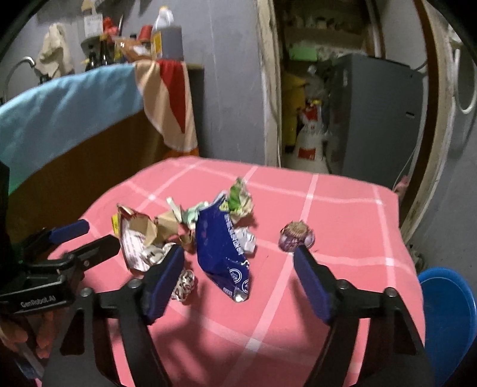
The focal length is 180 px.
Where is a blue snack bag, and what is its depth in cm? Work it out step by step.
Pixel: (221, 257)
Opposite edges: (197, 258), (240, 244)
Size in pixels = √((240 - 197)² + (258 - 244)²) = 45 px
True size ≈ 3.9 cm
Depth = focal length · true size / size in pixels = 180 · 3.9 / 45 = 15.6 cm
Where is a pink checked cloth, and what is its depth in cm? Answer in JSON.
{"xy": [267, 339], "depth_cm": 10.4}
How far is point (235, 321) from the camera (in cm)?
11.9
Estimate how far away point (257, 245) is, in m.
0.191
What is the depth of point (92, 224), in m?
0.204
